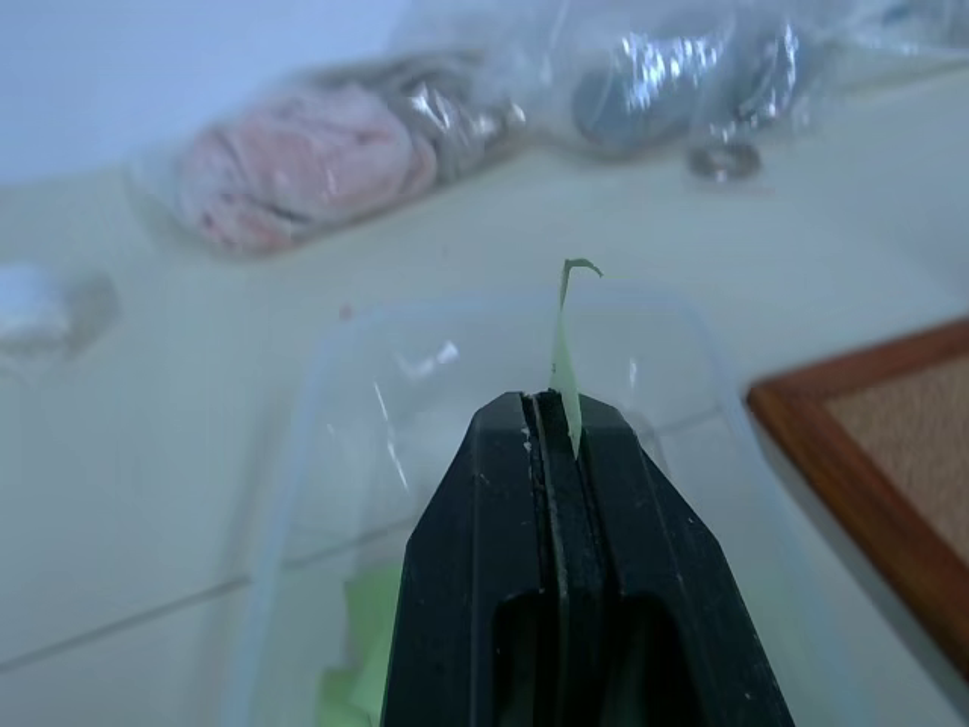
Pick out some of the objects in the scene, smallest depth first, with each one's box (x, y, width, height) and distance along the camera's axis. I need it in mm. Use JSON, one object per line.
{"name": "pink cloth", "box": [179, 85, 259, 168], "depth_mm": 378}
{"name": "clear plastic bag", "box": [518, 0, 309, 158], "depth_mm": 387}
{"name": "small metal ring", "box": [689, 142, 73, 41], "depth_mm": 420}

